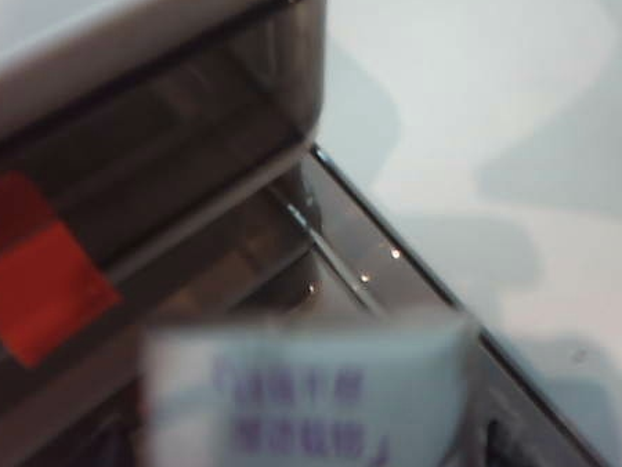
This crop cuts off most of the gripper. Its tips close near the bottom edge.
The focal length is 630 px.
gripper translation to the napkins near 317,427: 0.1 cm right / 0.2 cm up / 0.2 cm forward
